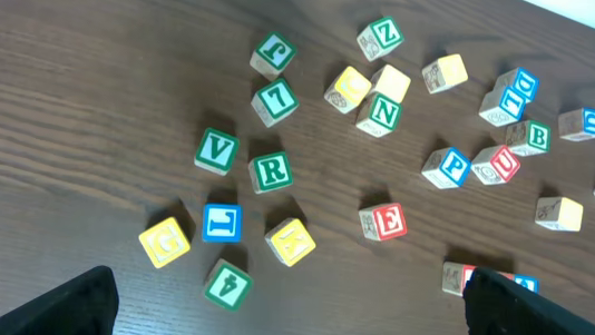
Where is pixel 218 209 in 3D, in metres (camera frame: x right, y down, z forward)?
(-0.065, 0.034, 0.296)

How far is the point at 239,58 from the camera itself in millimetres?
350

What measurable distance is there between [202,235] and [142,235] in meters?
0.055

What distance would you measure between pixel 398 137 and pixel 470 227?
0.127 meters

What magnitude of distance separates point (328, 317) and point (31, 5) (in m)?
0.386

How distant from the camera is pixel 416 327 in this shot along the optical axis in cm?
36.4

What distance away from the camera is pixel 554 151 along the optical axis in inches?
17.49

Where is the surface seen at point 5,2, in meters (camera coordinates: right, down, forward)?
(-0.251, -0.142, 0.298)

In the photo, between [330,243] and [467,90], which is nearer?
[330,243]

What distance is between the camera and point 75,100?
0.996 ft

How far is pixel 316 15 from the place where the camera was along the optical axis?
1.244 feet

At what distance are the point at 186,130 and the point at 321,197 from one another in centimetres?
14.2

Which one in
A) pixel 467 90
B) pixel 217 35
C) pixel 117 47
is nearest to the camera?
pixel 117 47

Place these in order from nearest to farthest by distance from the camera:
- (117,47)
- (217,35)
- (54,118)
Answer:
1. (54,118)
2. (117,47)
3. (217,35)

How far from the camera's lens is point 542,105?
0.449 metres

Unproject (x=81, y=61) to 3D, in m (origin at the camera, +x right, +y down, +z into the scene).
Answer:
(-0.190, -0.093, 0.309)

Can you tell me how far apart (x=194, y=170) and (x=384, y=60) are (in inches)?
9.21

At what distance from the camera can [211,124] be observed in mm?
334

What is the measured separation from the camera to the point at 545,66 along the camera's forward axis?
45.9cm

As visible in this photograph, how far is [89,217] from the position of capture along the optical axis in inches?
11.64

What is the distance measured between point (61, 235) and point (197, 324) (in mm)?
134

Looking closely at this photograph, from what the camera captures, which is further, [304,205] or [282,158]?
[304,205]

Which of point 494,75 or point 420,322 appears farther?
point 494,75
